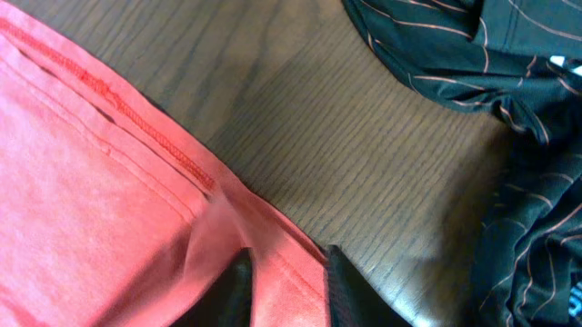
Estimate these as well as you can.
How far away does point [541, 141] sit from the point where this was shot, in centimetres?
approx. 14.7 centimetres
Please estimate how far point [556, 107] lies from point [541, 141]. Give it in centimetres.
approx. 2.3 centimetres
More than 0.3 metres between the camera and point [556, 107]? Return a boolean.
false
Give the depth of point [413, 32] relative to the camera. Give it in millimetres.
approx. 173 millimetres
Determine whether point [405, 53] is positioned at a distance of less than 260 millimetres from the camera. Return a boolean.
true
